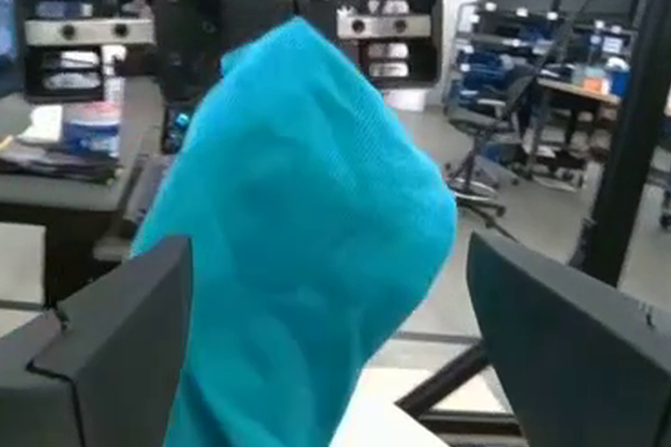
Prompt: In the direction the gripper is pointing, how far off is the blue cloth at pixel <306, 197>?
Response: Still 3.8 cm.

